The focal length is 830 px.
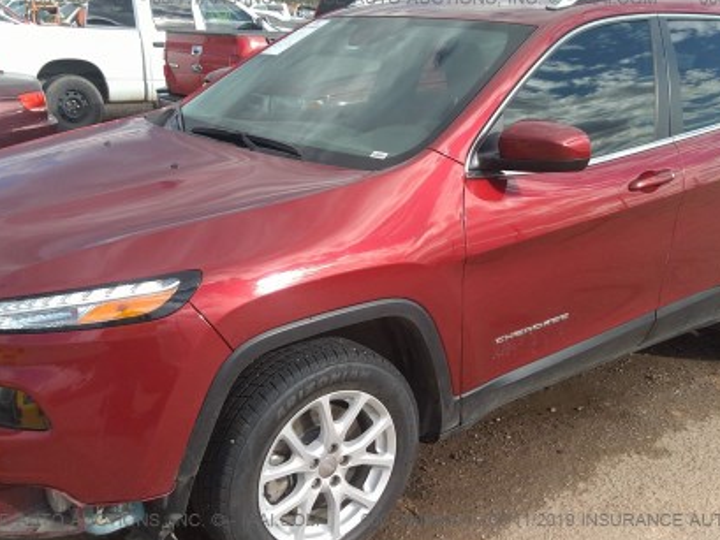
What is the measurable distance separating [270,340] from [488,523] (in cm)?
120

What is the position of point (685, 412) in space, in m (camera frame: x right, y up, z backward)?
(1.48, -0.65, -3.77)

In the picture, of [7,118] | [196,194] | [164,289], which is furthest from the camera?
[7,118]

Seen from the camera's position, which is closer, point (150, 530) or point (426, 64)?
point (150, 530)

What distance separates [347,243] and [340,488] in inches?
31.6

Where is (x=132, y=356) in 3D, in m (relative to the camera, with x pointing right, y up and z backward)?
(-0.57, -0.22, -2.07)

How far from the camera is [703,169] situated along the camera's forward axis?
134 inches

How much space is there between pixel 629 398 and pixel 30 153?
9.24 ft

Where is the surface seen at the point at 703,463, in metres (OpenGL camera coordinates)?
(1.39, -0.78, -3.35)

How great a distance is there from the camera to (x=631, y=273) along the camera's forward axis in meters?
3.24

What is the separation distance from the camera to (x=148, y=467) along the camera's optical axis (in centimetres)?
217

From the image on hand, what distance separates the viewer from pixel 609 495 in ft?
10.2

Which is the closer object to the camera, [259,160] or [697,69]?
[259,160]

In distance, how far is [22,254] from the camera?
225 centimetres

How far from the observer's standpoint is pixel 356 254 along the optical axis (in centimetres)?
239

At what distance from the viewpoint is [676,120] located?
133 inches

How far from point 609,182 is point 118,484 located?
6.55 feet

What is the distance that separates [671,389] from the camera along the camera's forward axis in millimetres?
3992

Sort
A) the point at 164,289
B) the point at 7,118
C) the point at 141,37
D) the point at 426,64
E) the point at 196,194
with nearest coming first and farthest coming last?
1. the point at 164,289
2. the point at 196,194
3. the point at 426,64
4. the point at 7,118
5. the point at 141,37

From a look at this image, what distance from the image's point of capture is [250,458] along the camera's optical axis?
7.54 feet

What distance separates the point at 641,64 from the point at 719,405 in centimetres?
163

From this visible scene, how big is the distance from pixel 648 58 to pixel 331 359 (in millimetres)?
1894
